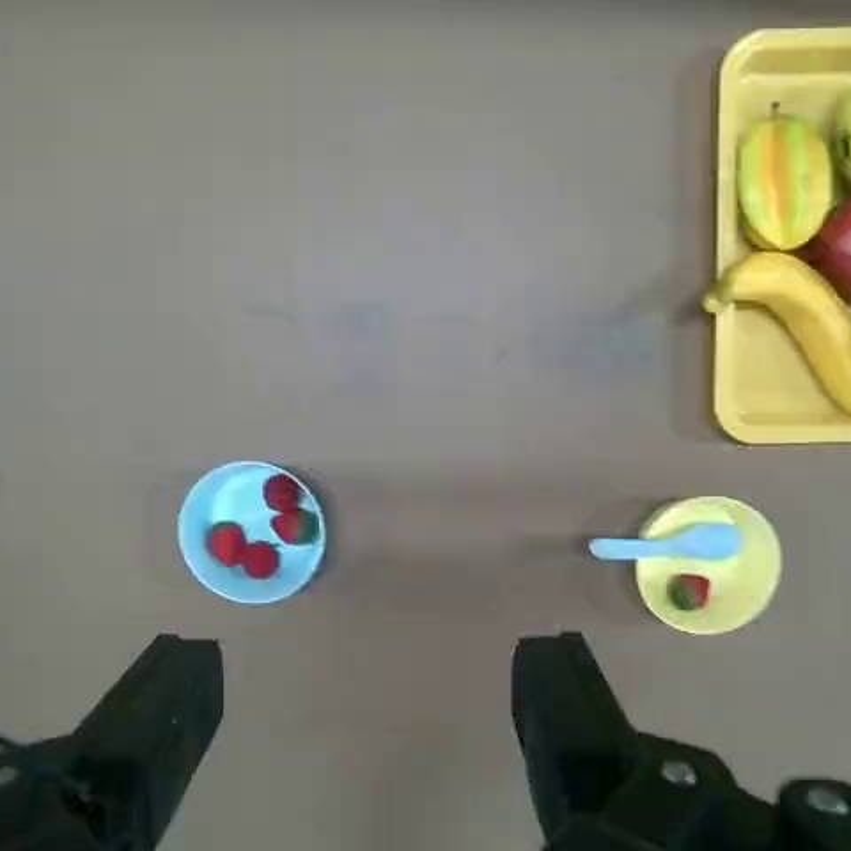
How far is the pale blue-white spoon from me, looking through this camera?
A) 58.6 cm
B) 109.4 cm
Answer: A
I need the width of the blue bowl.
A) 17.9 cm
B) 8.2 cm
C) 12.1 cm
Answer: C
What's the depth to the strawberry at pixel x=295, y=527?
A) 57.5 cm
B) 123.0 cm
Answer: A
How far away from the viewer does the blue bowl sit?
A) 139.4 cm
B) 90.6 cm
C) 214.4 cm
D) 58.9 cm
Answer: D
